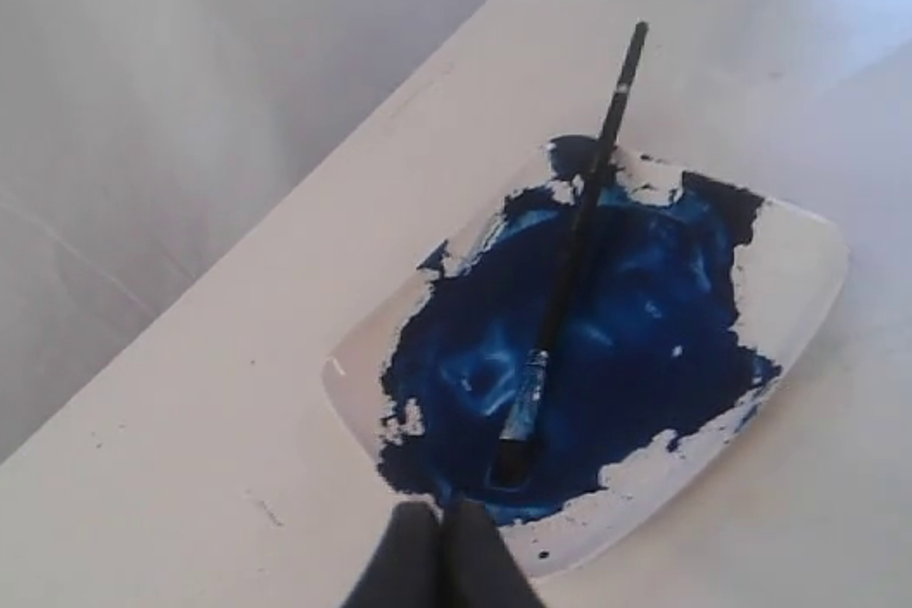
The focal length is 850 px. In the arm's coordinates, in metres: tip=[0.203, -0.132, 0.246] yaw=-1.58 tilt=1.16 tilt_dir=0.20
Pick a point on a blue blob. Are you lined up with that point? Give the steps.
Blue blob: at (650, 360)
Spot straight below the gripper: below the image
Error right in the image ≈ 0.009 m
Error up in the image ≈ 0.222 m
Image right, in the arm's axes = (cos(yaw), sin(yaw)) = (cos(-1.58), sin(-1.58)) = (-0.009, -1.000)
Image up, in the arm's axes = (-sin(yaw), cos(yaw)) = (1.000, -0.009)
Move = error right × image right + error up × image up = 0.009 × (-0.009, -1.000) + 0.222 × (1.000, -0.009) = (0.222, -0.011) m
Goal = tip + move = (0.203, -0.132) + (0.222, -0.011) = (0.425, -0.143) m
Length of the move = √(0.222² + (-0.011)²) = 0.222 m
Lined up (within 0.02 m)? 0.222 ≥ 0.02, so no
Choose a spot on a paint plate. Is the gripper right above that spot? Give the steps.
Paint plate: at (712, 280)
Spot straight below the gripper: below the image
Error right in the image ≈ 0.049 m
Error up in the image ≈ 0.257 m
Image right, in the arm's axes = (cos(yaw), sin(yaw)) = (cos(-1.58), sin(-1.58)) = (-0.009, -1.000)
Image up, in the arm's axes = (-sin(yaw), cos(yaw)) = (1.000, -0.009)
Move = error right × image right + error up × image up = 0.049 × (-0.009, -1.000) + 0.257 × (1.000, -0.009) = (0.257, -0.051) m
Goal = tip + move = (0.203, -0.132) + (0.257, -0.051) = (0.460, -0.183) m
Length of the move = √(0.257² + (-0.051)²) = 0.262 m
Lined up (within 0.02 m)? 0.262 ≥ 0.02, so no
